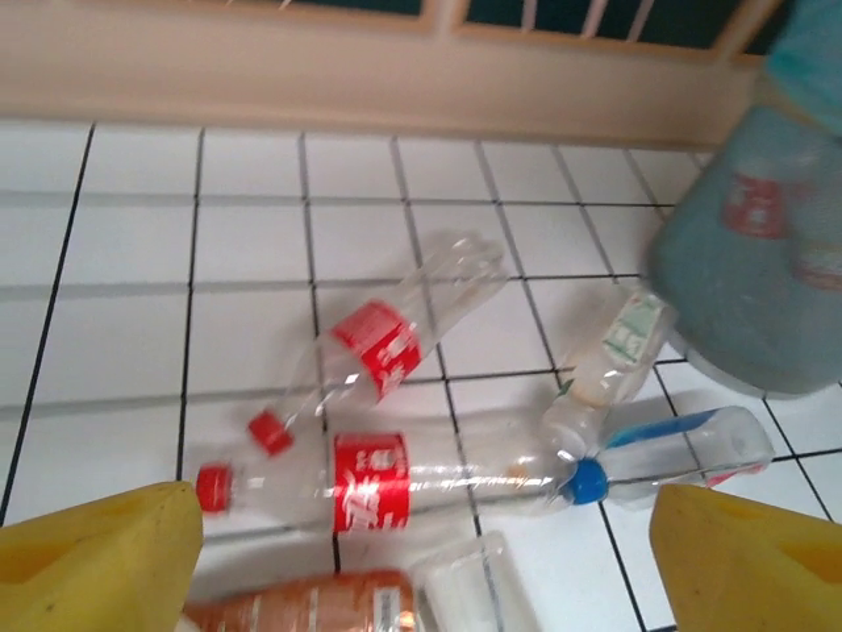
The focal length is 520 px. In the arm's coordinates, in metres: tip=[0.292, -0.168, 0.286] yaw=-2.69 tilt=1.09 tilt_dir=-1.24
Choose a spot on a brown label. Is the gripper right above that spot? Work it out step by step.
Brown label: pixel (346, 602)
Spot straight below the gripper: (332, 621)
Gap right in the image ≈ 0.007 m
Gap up in the image ≈ 0.009 m
Image right, in the arm's axes = (cos(yaw), sin(yaw)) = (cos(-2.69), sin(-2.69)) = (-0.900, -0.436)
Image up, in the arm's axes = (-sin(yaw), cos(yaw)) = (0.436, -0.900)
Move = gap right × image right + gap up × image up = 0.007 × (-0.900, -0.436) + 0.009 × (0.436, -0.900) = (-0.002, -0.011) m
New position = tip + move = (0.292, -0.168) + (-0.002, -0.011) = (0.290, -0.179) m
Distance to move = √((-0.002)² + (-0.011)²) = 0.011 m
Lined up (within 0.02 m)? 0.011 < 0.02, so yes
